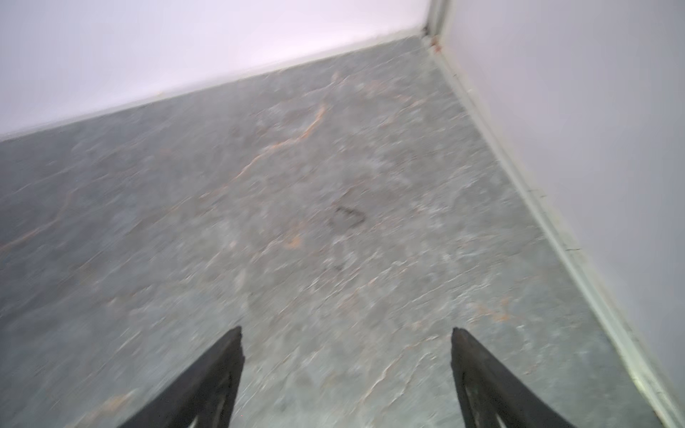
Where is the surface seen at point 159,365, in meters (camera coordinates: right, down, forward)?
(-0.206, 0.164, 0.263)

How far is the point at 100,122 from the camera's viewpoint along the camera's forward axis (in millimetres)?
404

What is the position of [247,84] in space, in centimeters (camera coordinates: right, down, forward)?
(-17.6, -20.1, 42.4)

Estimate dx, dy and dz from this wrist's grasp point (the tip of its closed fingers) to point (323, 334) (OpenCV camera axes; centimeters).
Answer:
(-2.4, 8.4, 17.4)

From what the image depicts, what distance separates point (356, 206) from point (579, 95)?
10.80 inches

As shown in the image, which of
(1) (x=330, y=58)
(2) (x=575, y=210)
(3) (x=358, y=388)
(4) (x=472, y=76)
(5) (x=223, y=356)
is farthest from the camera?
(1) (x=330, y=58)

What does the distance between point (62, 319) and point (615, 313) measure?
2.080 feet

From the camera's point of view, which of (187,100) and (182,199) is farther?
(187,100)

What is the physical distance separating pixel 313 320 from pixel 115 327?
232mm

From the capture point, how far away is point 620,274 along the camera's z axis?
0.254 meters

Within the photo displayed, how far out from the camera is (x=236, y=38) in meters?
0.410

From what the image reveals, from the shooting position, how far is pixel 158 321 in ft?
0.921

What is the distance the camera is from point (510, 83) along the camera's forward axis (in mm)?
334

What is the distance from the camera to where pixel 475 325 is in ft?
0.874

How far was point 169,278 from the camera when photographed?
29.9 centimetres

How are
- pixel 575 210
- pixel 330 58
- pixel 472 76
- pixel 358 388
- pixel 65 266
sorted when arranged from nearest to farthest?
pixel 358 388, pixel 575 210, pixel 65 266, pixel 472 76, pixel 330 58

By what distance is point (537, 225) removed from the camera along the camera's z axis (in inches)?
12.10

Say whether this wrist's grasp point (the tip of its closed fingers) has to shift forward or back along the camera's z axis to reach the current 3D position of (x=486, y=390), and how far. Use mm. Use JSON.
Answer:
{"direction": "back", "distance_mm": 27}

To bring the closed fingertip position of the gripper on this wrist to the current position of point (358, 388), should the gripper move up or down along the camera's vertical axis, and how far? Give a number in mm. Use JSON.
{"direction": "down", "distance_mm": 126}

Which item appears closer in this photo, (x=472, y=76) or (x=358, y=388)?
(x=358, y=388)

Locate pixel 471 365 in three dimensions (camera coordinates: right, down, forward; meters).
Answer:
(0.039, 0.046, 0.075)

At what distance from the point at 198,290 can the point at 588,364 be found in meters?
0.437

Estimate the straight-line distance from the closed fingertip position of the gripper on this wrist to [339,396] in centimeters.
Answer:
20.2

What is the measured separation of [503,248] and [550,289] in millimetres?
62

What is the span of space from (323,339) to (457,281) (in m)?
0.167

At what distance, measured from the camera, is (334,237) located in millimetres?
311

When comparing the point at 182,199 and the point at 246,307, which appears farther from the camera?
the point at 182,199
